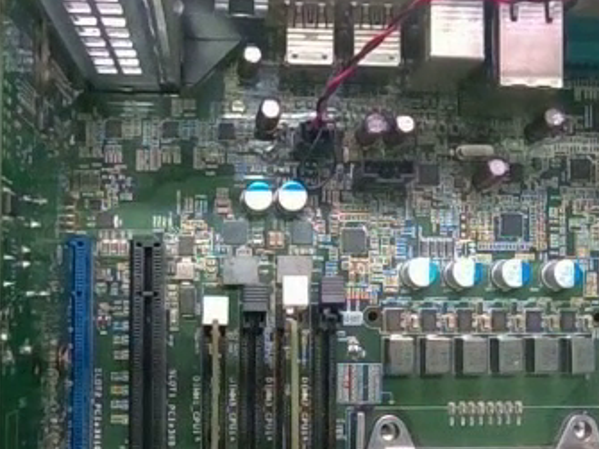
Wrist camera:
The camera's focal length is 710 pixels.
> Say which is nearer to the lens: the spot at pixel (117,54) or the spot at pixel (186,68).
spot at pixel (117,54)
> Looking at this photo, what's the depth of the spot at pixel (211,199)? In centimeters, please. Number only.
20.0
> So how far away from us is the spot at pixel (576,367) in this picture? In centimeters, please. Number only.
20.0
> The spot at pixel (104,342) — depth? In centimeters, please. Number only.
19.2
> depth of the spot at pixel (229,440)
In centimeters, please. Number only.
19.1
